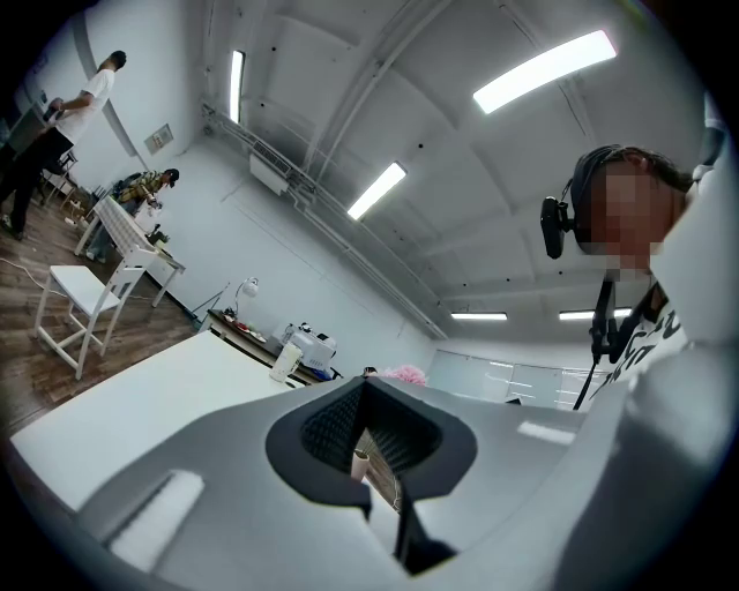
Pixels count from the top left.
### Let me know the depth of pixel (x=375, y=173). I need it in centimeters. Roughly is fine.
Roughly 266 cm.

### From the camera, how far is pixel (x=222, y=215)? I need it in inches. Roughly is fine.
Roughly 104 in.

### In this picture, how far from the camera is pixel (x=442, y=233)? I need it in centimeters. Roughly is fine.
Roughly 316 cm.

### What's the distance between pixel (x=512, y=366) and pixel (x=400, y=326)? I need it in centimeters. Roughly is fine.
Roughly 289 cm.

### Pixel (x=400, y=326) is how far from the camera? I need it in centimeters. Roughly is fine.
Roughly 448 cm.

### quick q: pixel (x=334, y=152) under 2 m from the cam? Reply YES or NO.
NO.

